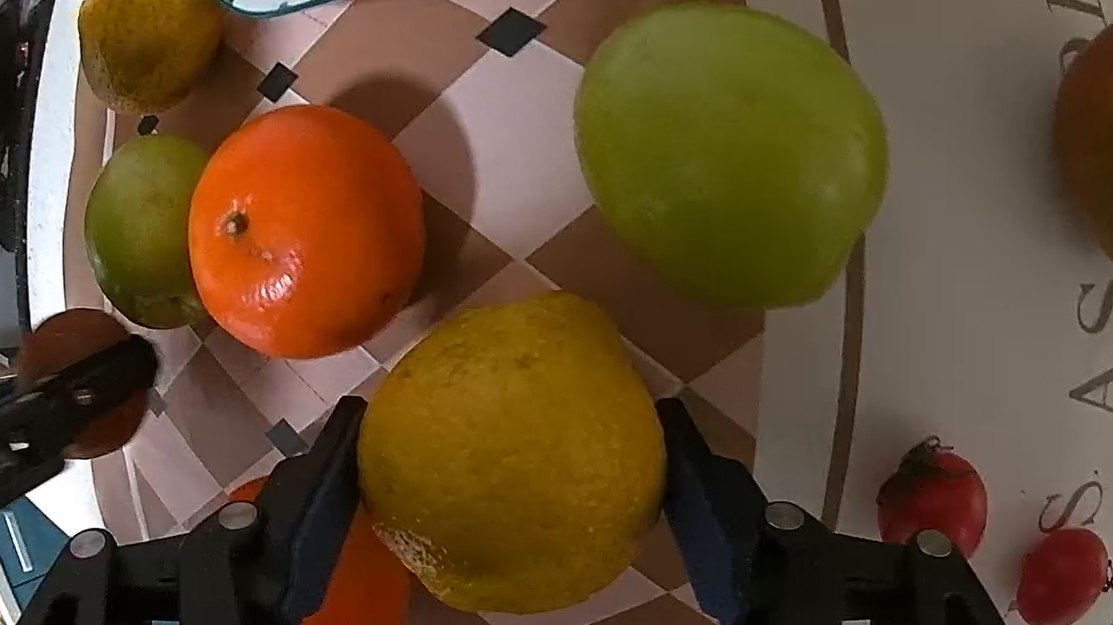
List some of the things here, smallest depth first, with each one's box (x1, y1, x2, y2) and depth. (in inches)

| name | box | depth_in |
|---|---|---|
| green apple | [575, 4, 887, 308] | 2.9 |
| small yellow fruit | [358, 293, 666, 614] | 3.3 |
| red cherry tomato | [877, 438, 987, 558] | 3.4 |
| green apple | [84, 134, 208, 330] | 5.1 |

